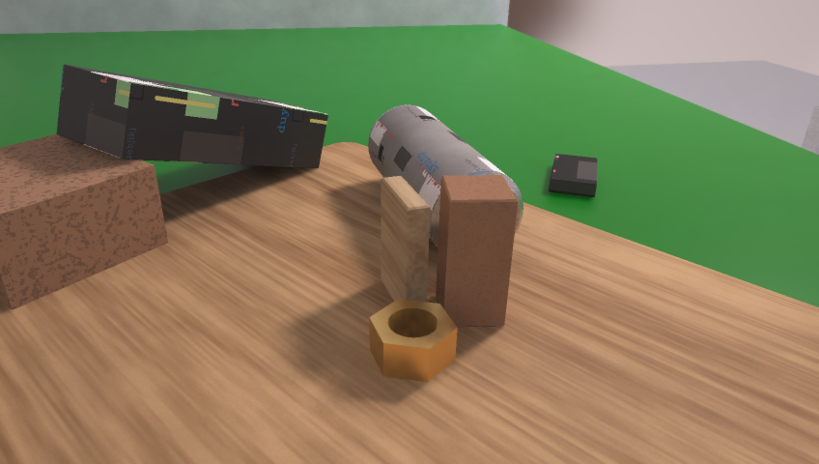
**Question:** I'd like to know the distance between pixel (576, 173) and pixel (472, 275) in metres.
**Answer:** 0.200

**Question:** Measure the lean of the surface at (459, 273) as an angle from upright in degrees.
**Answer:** 0

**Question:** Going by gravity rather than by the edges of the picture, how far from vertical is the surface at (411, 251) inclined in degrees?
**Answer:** 0

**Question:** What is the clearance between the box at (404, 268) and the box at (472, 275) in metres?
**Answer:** 0.007

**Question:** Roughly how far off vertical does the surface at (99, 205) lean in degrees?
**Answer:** 0

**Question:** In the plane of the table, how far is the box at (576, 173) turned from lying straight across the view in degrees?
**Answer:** 74

